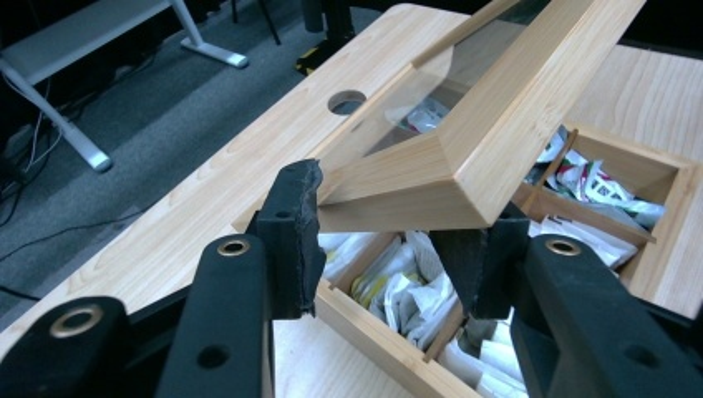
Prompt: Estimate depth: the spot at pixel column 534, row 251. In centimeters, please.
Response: 7.4

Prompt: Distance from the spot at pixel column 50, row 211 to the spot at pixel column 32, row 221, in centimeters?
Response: 6.7

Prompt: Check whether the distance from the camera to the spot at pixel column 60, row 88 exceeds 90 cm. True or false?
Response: true

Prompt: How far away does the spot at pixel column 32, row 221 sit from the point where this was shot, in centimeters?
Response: 134.3

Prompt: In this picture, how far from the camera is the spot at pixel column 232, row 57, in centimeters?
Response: 177.1

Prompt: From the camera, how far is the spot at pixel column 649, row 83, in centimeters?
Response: 39.9

